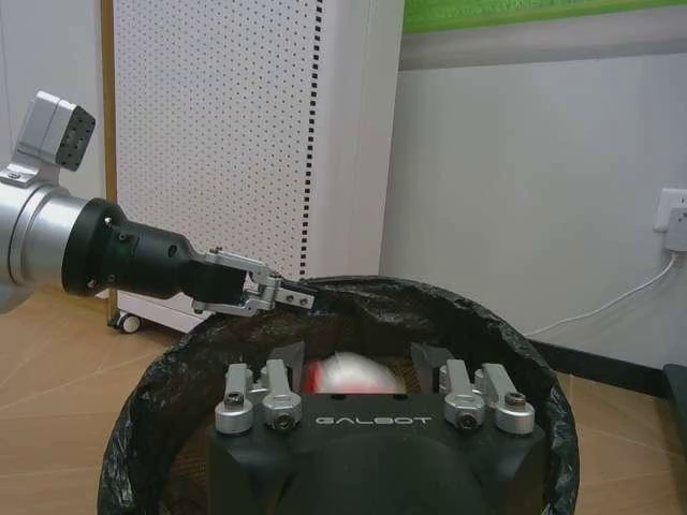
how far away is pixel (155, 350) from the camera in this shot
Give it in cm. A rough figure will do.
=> 93 centimetres
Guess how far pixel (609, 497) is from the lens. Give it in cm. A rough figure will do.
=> 59 centimetres
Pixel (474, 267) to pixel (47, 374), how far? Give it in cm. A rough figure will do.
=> 95 centimetres
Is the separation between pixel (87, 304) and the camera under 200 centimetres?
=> yes
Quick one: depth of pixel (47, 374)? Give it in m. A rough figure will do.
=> 0.79 metres
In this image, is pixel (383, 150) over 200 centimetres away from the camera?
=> no
